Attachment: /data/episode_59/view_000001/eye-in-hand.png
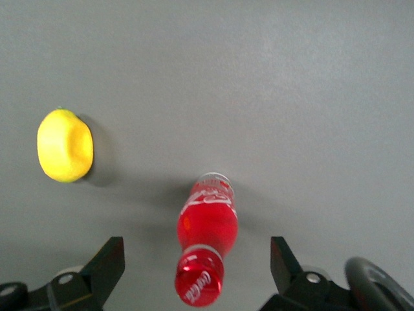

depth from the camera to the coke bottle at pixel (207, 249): 6 inches.
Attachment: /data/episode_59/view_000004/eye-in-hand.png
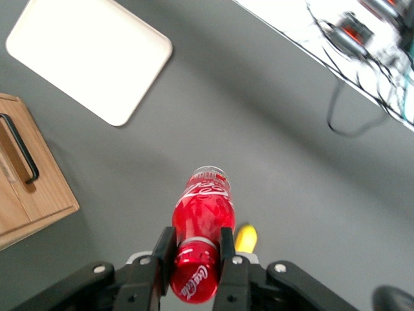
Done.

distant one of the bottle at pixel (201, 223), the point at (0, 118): The point at (0, 118).
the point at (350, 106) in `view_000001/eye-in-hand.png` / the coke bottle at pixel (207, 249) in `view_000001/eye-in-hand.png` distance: 10 inches.
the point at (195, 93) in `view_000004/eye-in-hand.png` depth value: 25 inches.
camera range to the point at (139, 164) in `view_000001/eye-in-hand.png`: 12 inches.
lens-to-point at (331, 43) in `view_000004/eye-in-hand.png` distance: 25 inches.
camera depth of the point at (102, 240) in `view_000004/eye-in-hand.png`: 27 inches.
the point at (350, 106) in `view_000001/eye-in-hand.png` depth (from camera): 12 inches.
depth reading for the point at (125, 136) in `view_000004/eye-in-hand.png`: 26 inches.
